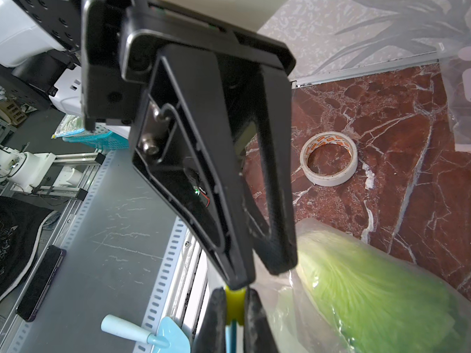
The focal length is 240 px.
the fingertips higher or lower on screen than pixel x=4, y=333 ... higher
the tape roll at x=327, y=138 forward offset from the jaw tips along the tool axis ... 34.8 cm
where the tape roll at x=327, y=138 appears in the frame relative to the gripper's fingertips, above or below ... above
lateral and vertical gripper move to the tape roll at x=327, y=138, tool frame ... 17.2 cm to the right, 6.4 cm down
